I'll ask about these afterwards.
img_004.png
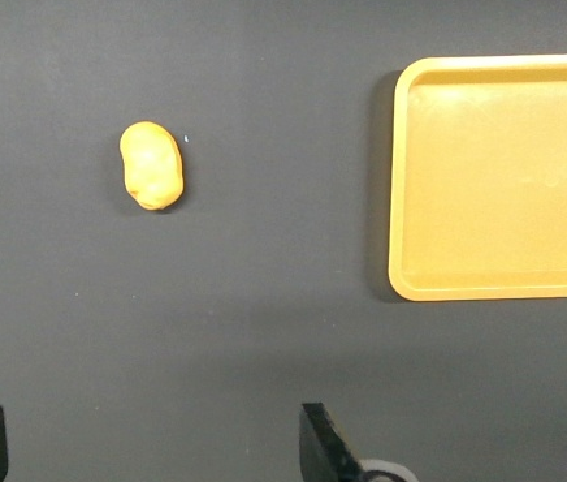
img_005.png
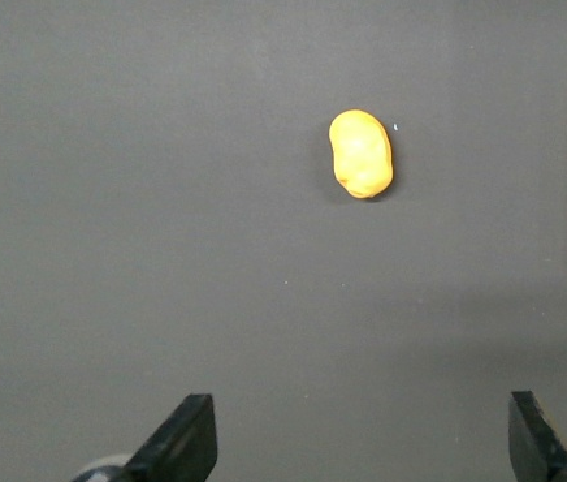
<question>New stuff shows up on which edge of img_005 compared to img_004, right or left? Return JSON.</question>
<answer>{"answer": "left"}</answer>
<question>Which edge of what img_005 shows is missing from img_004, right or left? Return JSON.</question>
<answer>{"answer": "left"}</answer>
